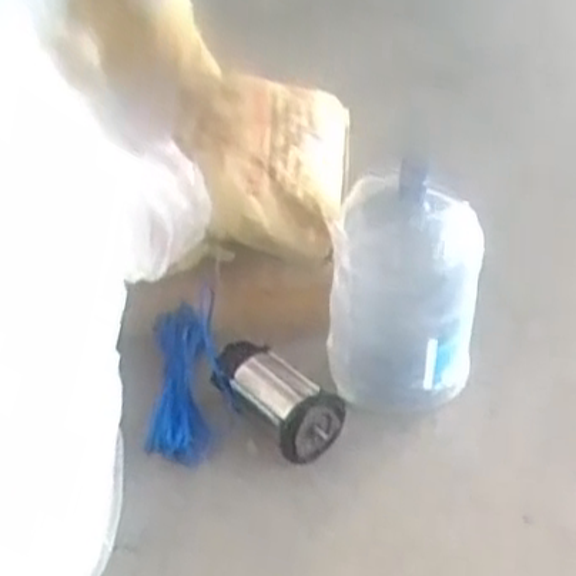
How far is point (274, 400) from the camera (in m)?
1.83
